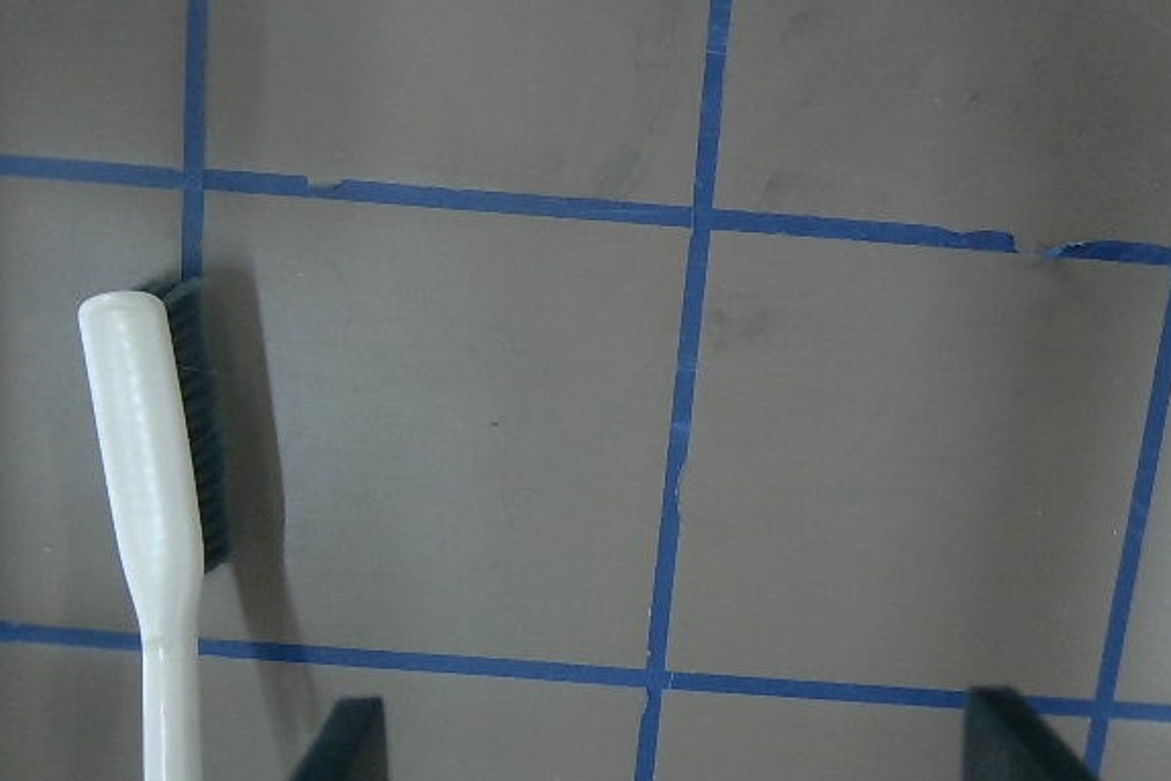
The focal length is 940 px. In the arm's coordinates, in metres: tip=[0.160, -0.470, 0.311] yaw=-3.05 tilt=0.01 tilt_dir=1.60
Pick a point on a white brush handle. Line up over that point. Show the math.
White brush handle: pixel (121, 325)
Spot straight below the gripper: (626, 424)
Offset right in the picture ≈ -0.219 m
Offset up in the picture ≈ 0.056 m
Picture right, in the arm's axes = (cos(yaw), sin(yaw)) = (cos(-3.05), sin(-3.05)) = (-0.996, -0.091)
Picture up, in the arm's axes = (-sin(yaw), cos(yaw)) = (0.091, -0.996)
Move = offset right × picture right + offset up × picture up = -0.219 × (-0.996, -0.091) + 0.056 × (0.091, -0.996) = (0.223, -0.036) m
Target = tip + move = (0.160, -0.470) + (0.223, -0.036) = (0.383, -0.506) m
Length of the move = √(0.223² + (-0.036)²) = 0.226 m
Lined up before moving (within 0.02 m)? 0.226 ≥ 0.02, so no
